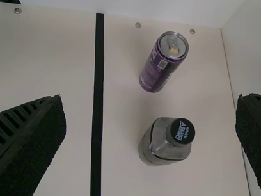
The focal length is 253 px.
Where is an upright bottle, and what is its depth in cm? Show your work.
Pixel: (166, 142)
Opposite edges: (166, 117), (166, 164)
Span in pixels = 164 - 117 = 47 px
True span ≈ 7.4 cm
Distance from the camera = focal length · true span / span in pixels = 253 · 7.4 / 47 = 39.8 cm
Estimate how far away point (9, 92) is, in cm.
45.8
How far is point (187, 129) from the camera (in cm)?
35.8
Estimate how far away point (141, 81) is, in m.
0.531
